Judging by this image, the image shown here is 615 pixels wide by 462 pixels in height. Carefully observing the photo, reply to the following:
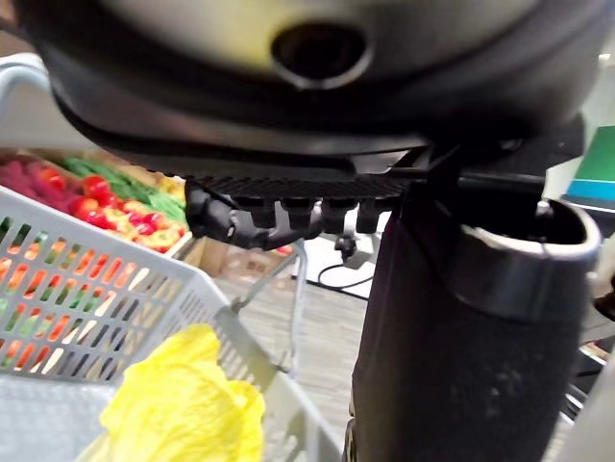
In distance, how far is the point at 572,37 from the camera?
38 mm

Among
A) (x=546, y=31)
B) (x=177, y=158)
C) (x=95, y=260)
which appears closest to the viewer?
(x=546, y=31)

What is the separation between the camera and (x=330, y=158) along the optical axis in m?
0.062

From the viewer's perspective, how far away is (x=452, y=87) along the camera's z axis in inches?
1.74

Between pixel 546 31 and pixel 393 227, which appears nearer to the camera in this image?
pixel 546 31

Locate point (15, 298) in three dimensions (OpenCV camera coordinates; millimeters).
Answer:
(-285, 49, 262)

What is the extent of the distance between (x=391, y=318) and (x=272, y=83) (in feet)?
0.173

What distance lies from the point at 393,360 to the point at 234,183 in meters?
0.058

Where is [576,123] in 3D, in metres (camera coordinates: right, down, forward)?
(0.046, -0.022, 0.051)

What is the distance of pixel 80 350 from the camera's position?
1.021 ft

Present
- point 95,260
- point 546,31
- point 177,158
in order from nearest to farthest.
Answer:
point 546,31, point 177,158, point 95,260

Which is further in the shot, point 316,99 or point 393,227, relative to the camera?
point 393,227

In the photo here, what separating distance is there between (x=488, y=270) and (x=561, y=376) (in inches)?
0.93

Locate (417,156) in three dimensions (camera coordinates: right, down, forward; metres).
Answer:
(0.021, -0.020, 0.062)

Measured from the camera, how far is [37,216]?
0.252m

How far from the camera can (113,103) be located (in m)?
0.049

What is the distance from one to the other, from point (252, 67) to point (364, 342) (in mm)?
71

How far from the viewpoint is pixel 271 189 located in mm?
77

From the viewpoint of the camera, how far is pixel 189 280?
35.3cm

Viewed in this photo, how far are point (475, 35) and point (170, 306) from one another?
1.275 feet

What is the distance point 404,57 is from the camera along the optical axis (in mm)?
41

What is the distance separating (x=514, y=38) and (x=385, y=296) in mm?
52

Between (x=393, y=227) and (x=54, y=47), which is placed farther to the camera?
(x=393, y=227)
